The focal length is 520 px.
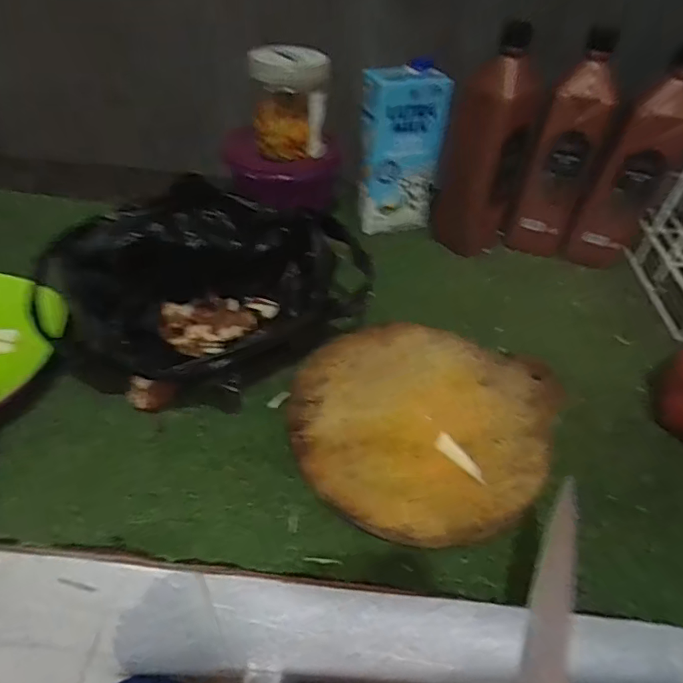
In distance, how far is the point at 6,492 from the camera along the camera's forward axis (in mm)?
422

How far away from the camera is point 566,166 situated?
639 mm

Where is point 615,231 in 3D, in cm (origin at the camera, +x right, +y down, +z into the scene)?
(36.8, -14.8, 69.3)

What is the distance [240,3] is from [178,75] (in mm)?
258

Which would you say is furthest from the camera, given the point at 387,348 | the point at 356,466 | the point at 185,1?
the point at 185,1

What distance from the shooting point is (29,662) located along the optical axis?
1.167 m

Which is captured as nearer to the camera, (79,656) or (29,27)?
(79,656)

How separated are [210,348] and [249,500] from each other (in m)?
0.176

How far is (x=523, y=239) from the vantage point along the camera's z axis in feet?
2.353

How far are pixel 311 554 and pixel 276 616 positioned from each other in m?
0.103

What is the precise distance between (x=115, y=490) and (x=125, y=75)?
139.7 cm

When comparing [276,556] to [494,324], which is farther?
[494,324]

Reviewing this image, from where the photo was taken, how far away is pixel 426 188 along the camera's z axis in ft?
2.331

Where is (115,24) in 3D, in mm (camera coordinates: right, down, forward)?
(-600, -840, 1369)

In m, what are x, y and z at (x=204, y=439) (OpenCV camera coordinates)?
(-0.125, 0.089, 0.468)

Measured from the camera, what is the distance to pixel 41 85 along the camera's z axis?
1.491 metres

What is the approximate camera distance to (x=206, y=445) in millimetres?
464

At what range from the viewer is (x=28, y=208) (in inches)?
27.62

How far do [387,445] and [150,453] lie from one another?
0.686ft

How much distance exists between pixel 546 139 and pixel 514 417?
381 millimetres

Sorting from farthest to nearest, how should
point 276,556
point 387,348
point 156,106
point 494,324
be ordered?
point 156,106, point 494,324, point 387,348, point 276,556

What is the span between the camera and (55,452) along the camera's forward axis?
17.90 inches

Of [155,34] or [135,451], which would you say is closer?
[135,451]
